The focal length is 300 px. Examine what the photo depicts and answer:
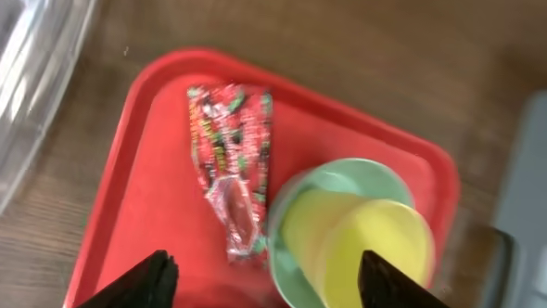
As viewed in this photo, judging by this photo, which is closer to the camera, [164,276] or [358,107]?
[164,276]

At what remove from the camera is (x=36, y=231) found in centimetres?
18.8

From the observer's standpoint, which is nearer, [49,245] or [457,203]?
[49,245]

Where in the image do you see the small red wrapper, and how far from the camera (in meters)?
(231, 168), 0.218 meters

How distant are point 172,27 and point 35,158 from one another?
123 millimetres

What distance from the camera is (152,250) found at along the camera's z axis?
214 millimetres

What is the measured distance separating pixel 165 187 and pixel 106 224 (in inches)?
1.74

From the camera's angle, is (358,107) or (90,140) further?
(358,107)

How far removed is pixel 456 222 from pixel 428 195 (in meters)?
0.057

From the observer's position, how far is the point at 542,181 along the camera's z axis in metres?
0.314

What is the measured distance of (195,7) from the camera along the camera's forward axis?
0.698 ft

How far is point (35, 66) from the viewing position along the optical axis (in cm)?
17.4

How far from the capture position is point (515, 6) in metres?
0.327

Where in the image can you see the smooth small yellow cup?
(392, 231)

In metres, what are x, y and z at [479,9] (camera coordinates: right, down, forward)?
(0.209, -0.146, 0.309)

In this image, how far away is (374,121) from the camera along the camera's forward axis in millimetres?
256

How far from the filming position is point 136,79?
0.187 metres

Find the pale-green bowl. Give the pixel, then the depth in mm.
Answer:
(290, 262), 211 mm

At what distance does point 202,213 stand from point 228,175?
3.6 centimetres

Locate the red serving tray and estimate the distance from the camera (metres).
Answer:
(120, 178), 0.197 metres

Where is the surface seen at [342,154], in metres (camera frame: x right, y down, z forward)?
(0.059, 0.000, 0.261)
